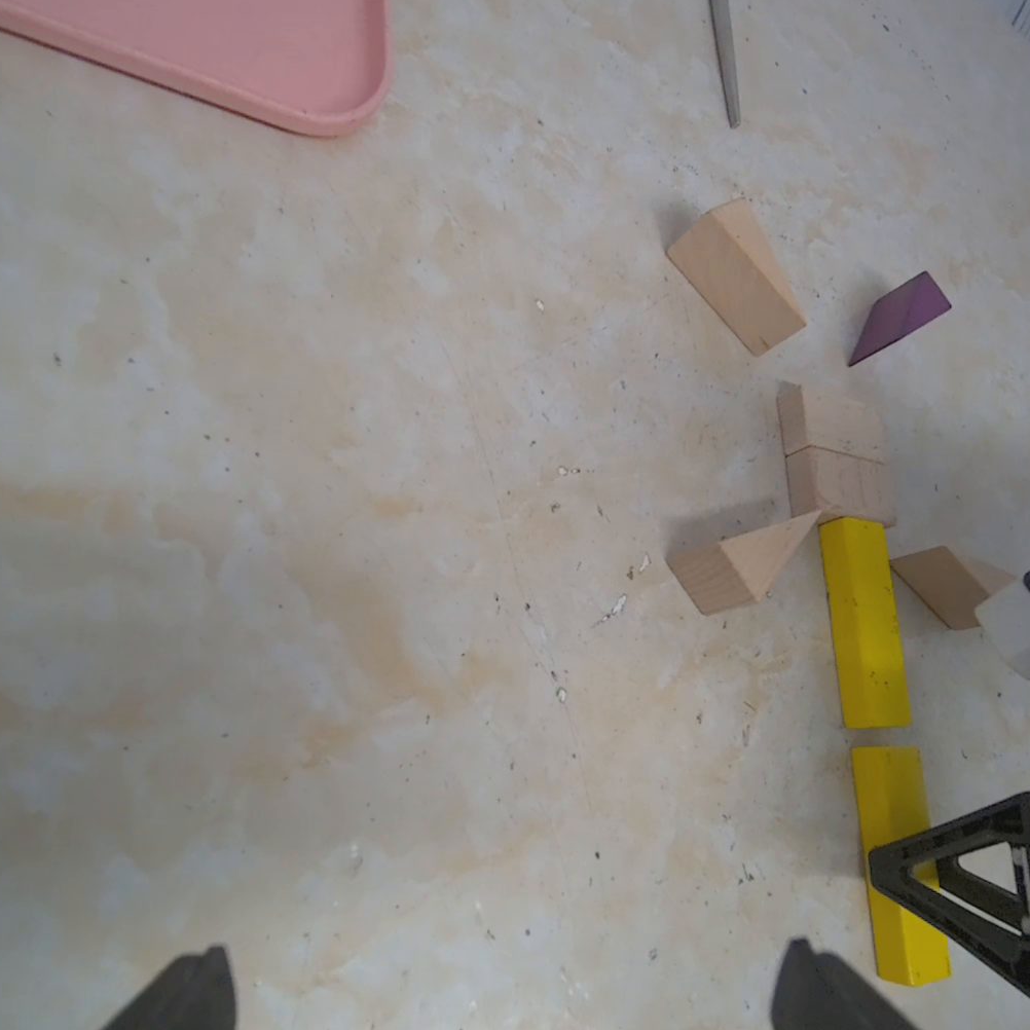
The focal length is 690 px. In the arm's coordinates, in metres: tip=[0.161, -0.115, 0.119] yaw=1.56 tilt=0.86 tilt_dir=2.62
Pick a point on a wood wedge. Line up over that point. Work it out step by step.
Wood wedge: pixel (737, 569)
Spot straight below the gripper: (277, 857)
Offset right in the image ≈ 0.153 m
Offset up in the image ≈ 0.087 m
Image right, in the arm's axes = (cos(yaw), sin(yaw)) = (cos(1.56), sin(1.56)) = (0.011, 1.000)
Image up, in the arm's axes = (-sin(yaw), cos(yaw)) = (-1.000, 0.011)
Move = offset right * image right + offset up * image up = 0.153 * (0.011, 1.000) + 0.087 * (-1.000, 0.011) = (-0.085, 0.154) m
Target = tip + move = (0.161, -0.115) + (-0.085, 0.154) = (0.076, 0.039) m
Distance to move = sqrt((-0.085)^2 + 0.154^2) = 0.176 m
Lined up before the move (within 0.02 m)? 0.176 >= 0.02, so no
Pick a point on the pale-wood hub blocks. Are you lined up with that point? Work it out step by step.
Pale-wood hub blocks: pixel (839, 463)
Spot straight below the gripper: (277, 857)
Offset right in the image ≈ 0.240 m
Offset up in the image ≈ 0.148 m
Image right, in the arm's axes = (cos(yaw), sin(yaw)) = (cos(1.56), sin(1.56)) = (0.011, 1.000)
Image up, in the arm's axes = (-sin(yaw), cos(yaw)) = (-1.000, 0.011)
Move = offset right * image right + offset up * image up = 0.240 * (0.011, 1.000) + 0.148 * (-1.000, 0.011) = (-0.145, 0.242) m
Target = tip + move = (0.161, -0.115) + (-0.145, 0.242) = (0.016, 0.127) m
Distance to move = sqrt((-0.145)^2 + 0.242^2) = 0.282 m
Lined up (within 0.02 m)? 0.282 >= 0.02, so no
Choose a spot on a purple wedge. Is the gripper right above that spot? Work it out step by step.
Purple wedge: pixel (902, 317)
Spot straight below the gripper: (277, 857)
Offset right in the image ≈ 0.292 m
Offset up in the image ≈ 0.228 m
Image right, in the arm's axes = (cos(yaw), sin(yaw)) = (cos(1.56), sin(1.56)) = (0.011, 1.000)
Image up, in the arm's axes = (-sin(yaw), cos(yaw)) = (-1.000, 0.011)
Move = offset right * image right + offset up * image up = 0.292 * (0.011, 1.000) + 0.228 * (-1.000, 0.011) = (-0.225, 0.295) m
Target = tip + move = (0.161, -0.115) + (-0.225, 0.295) = (-0.064, 0.180) m
Distance to move = sqrt((-0.225)^2 + 0.295^2) = 0.371 m
Lined up (within 0.02 m)? 0.371 >= 0.02, so no
